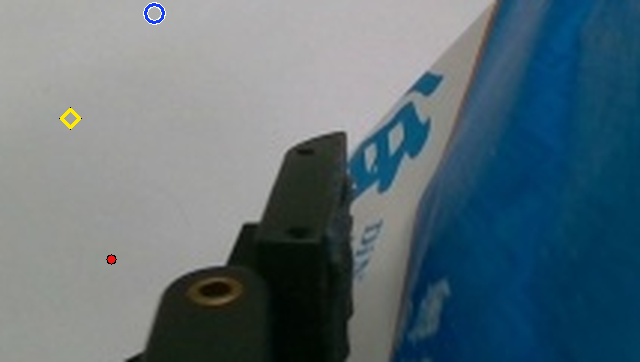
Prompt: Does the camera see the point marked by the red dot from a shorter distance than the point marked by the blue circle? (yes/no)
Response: Yes

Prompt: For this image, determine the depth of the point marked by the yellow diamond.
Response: 0.248 m

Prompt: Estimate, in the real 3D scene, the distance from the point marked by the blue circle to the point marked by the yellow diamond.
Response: 0.061 m

